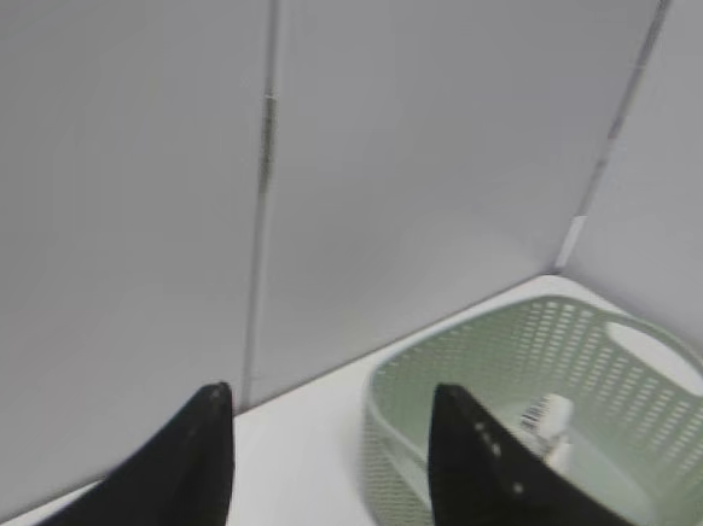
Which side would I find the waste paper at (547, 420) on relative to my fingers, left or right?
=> Hmm, right.
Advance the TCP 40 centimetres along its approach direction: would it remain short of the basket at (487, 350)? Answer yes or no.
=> No
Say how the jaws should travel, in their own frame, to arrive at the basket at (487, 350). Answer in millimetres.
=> Using the gripper's own axes, the move from the fingertips to the basket at (487, 350) is 114 millimetres to the right, 128 millimetres down and 269 millimetres forward.
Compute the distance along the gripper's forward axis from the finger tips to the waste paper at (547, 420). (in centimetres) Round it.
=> I'd say 25 centimetres.
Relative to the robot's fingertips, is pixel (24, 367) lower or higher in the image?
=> In the image, pixel (24, 367) appears higher than the robot's fingertips.
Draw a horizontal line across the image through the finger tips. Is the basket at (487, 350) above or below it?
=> The basket at (487, 350) appears above the finger tips in the image.
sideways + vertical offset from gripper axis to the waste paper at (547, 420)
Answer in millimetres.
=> Move the gripper 154 millimetres to the right and 171 millimetres down.
